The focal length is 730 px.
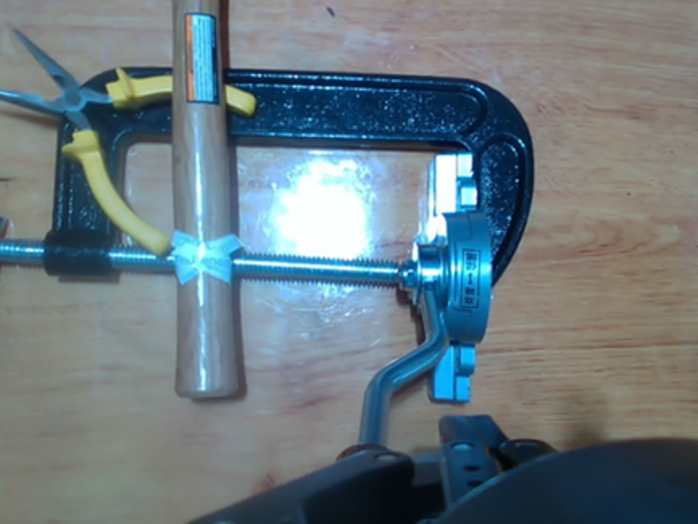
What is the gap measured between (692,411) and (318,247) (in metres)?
0.256

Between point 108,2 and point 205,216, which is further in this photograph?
point 108,2

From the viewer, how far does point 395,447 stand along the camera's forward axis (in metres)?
0.455

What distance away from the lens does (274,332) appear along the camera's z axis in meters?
0.460

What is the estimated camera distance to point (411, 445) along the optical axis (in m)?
0.455

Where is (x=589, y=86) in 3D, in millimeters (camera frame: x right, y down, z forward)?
(156, -114, 475)

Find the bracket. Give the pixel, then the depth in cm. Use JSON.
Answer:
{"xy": [455, 300], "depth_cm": 37.4}

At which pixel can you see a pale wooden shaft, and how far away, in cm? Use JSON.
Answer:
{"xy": [200, 213], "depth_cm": 42.0}

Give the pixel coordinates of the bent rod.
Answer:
[387,394]

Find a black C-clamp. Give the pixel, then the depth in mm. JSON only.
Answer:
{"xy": [302, 103], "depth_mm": 462}

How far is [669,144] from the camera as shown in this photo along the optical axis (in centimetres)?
47.3

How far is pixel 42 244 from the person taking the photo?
439 mm

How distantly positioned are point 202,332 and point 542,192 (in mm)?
231

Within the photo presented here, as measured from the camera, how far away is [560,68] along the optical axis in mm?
476

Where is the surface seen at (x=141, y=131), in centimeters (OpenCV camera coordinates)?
(-13.1, -8.2, 45.9)

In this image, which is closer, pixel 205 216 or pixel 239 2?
pixel 205 216

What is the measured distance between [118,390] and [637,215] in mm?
347

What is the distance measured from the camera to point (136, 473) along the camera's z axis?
45.2 centimetres

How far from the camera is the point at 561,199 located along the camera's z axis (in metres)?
0.469

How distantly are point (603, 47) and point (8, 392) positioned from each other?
1.437 ft
